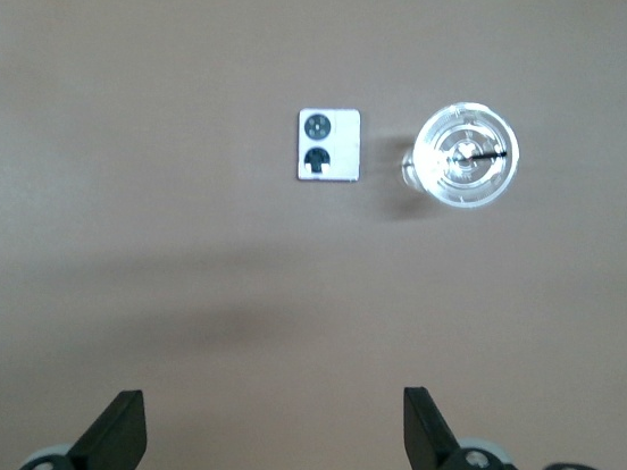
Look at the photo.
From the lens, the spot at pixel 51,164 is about 544 mm away.
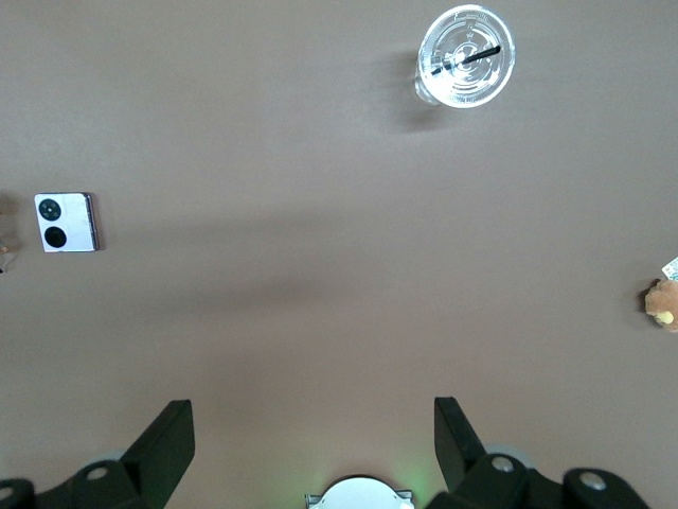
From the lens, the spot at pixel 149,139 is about 574 mm away.
